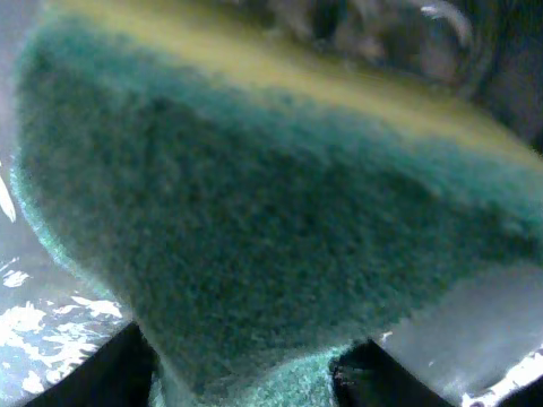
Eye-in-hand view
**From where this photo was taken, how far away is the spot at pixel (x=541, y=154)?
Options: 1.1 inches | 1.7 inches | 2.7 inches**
2.7 inches

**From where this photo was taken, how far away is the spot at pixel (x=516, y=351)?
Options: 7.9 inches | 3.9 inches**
3.9 inches

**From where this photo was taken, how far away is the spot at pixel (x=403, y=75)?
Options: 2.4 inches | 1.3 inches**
2.4 inches

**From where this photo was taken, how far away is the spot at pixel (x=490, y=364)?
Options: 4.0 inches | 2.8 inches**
4.0 inches

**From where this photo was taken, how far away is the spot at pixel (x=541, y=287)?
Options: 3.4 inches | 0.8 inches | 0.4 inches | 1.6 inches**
3.4 inches

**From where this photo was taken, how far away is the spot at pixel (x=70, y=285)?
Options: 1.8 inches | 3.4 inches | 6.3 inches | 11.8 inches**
3.4 inches

